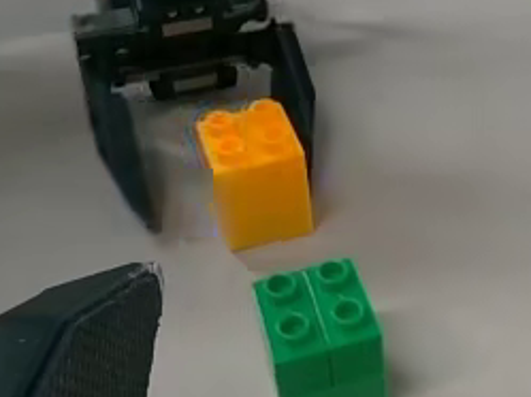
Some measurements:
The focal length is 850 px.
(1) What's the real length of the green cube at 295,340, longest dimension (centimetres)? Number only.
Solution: 3.4
